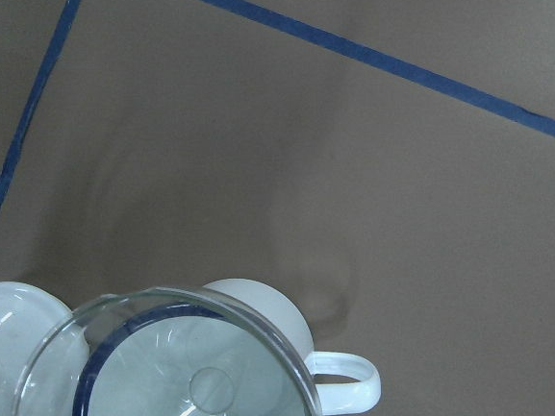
If I'm looking through this camera, how far away is pixel 338,88?

283mm

Tell me if pixel 292,109 is nearer to the camera than 600mm. True or false?

true

How far would I have to move to get from pixel 409,68 to pixel 88,48 in a straight line?

210mm

